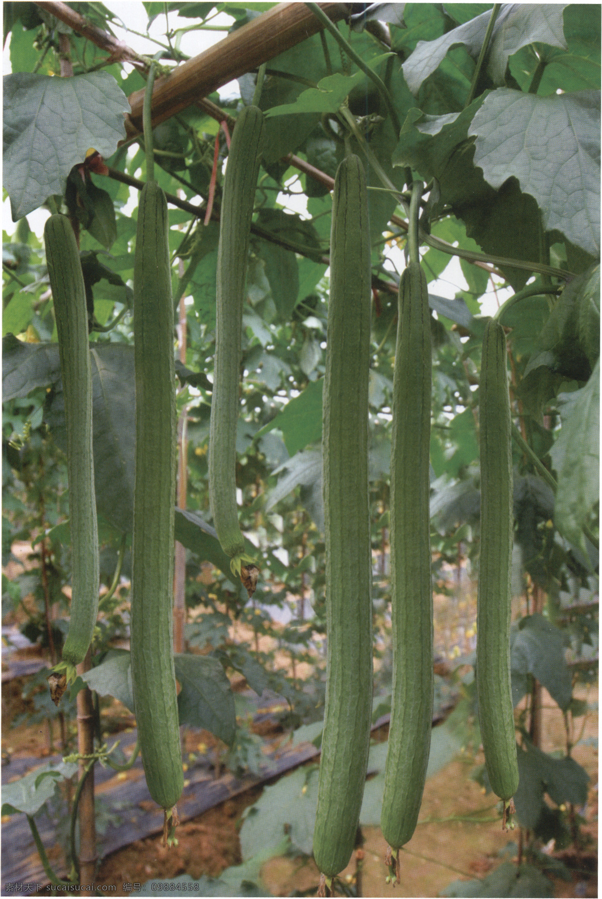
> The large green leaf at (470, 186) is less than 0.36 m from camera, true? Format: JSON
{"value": false}
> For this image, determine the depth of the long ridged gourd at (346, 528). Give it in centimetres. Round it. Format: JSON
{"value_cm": 62}
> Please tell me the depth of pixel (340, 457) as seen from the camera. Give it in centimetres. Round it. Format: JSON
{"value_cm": 63}
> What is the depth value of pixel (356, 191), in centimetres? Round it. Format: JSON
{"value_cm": 66}
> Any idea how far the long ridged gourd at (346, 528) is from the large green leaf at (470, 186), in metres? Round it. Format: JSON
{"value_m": 0.36}
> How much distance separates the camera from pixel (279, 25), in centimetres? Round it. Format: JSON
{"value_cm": 74}
